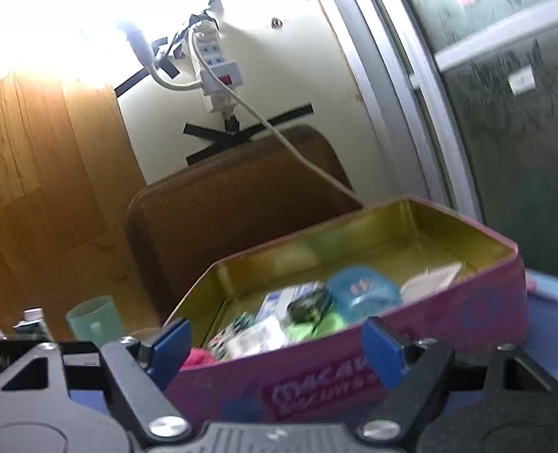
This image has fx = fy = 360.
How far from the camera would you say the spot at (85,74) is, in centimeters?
52.4 cm

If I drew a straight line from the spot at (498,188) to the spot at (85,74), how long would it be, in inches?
26.4 in

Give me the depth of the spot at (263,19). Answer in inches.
23.3 in

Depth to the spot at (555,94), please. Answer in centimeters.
27.2 cm

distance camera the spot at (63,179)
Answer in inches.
20.9 in

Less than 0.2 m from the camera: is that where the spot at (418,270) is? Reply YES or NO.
NO

